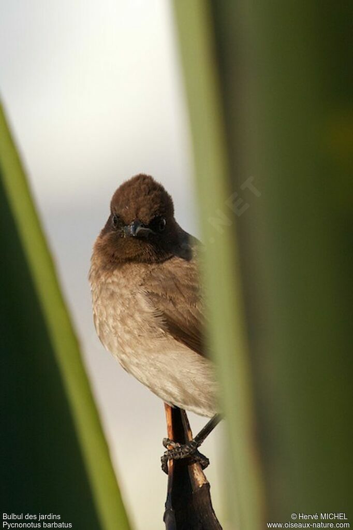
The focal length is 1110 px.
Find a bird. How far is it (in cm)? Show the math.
Location: (155, 302)
Endpoints: (124, 182), (203, 466)
Span in the image = √((203 - 124)² + (466 - 182)²) = 295 px
Actual span ≈ 11.0 cm
Distance = focal length × actual span / span in the image = 1110 × 11.0 / 295 = 41.4 cm
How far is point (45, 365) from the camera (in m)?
0.199
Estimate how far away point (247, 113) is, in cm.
17.8
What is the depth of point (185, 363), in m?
0.407
